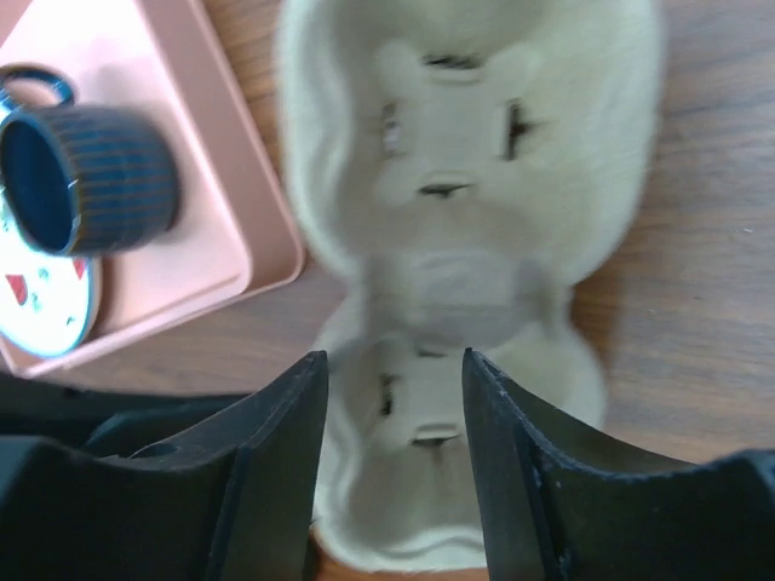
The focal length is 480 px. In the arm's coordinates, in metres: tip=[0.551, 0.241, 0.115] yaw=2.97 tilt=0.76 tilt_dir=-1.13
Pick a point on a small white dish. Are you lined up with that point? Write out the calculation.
Small white dish: pixel (50, 293)
Going straight down, the gripper lands at: (485, 290)
Gap right in the picture ≈ -0.347 m
Gap up in the picture ≈ -0.042 m
Picture right, in the arm's axes = (cos(yaw), sin(yaw)) = (cos(2.97), sin(2.97)) = (-0.985, 0.171)
Picture up, in the arm's axes = (-sin(yaw), cos(yaw)) = (-0.171, -0.985)
Move = gap right × picture right + gap up × picture up = -0.347 × (-0.985, 0.171) + (-0.042) × (-0.171, -0.985) = (0.349, -0.018) m
Target = tip + move = (0.551, 0.241) + (0.349, -0.018) = (0.900, 0.223) m
Length of the move = √(0.349² + (-0.018)²) = 0.349 m
Lined up (within 0.02 m)? 0.349 ≥ 0.02, so no
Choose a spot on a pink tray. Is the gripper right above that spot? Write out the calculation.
Pink tray: pixel (173, 42)
Going straight down, the gripper lands at: (485, 290)
Gap right in the picture ≈ -0.159 m
Gap up in the picture ≈ 0.117 m
Picture right, in the arm's axes = (cos(yaw), sin(yaw)) = (cos(2.97), sin(2.97)) = (-0.985, 0.171)
Picture up, in the arm's axes = (-sin(yaw), cos(yaw)) = (-0.171, -0.985)
Move = gap right × picture right + gap up × picture up = -0.159 × (-0.985, 0.171) + 0.117 × (-0.171, -0.985) = (0.137, -0.142) m
Target = tip + move = (0.551, 0.241) + (0.137, -0.142) = (0.688, 0.099) m
Length of the move = √(0.137² + (-0.142)²) = 0.197 m
Lined up (within 0.02 m)? 0.197 ≥ 0.02, so no
